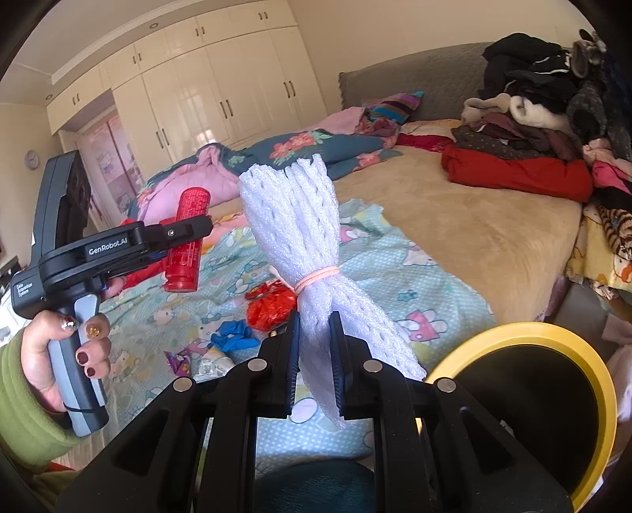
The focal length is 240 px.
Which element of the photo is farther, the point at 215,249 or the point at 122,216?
the point at 122,216

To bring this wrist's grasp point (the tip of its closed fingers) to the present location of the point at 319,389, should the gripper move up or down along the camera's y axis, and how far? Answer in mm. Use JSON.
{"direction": "down", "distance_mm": 33}

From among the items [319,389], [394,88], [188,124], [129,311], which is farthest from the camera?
[188,124]

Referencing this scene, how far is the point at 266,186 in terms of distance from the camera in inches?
4.69

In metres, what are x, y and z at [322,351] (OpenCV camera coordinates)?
(0.004, 0.046, 0.114)

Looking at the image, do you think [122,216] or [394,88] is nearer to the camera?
[394,88]

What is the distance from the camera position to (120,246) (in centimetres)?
11.4

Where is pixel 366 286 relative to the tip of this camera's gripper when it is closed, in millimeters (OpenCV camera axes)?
(80, 6, 239)

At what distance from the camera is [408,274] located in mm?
349

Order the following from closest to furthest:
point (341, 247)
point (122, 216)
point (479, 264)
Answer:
point (479, 264) → point (341, 247) → point (122, 216)

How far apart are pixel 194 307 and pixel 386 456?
0.481 m

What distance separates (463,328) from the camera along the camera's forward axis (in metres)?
0.251

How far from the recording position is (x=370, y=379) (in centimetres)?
7.1

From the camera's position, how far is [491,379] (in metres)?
0.190

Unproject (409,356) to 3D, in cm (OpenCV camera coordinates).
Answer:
(5.2, 5.3, 11.8)

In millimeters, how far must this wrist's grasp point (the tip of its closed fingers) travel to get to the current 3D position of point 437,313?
213

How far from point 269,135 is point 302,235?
9.778ft

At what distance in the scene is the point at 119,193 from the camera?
105.78 inches

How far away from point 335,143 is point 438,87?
0.887 m

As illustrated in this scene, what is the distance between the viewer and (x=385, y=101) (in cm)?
135.0

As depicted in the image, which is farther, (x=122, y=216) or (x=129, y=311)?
(x=122, y=216)

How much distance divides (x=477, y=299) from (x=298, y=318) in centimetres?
30.1

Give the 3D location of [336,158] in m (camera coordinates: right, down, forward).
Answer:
(0.091, -0.423, 0.955)

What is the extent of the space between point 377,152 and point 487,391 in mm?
1052

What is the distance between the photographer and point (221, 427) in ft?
0.159

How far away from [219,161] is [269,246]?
4.258 ft

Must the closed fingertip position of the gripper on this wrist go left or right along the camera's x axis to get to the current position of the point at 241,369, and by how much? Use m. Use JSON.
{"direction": "left", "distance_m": 0.026}
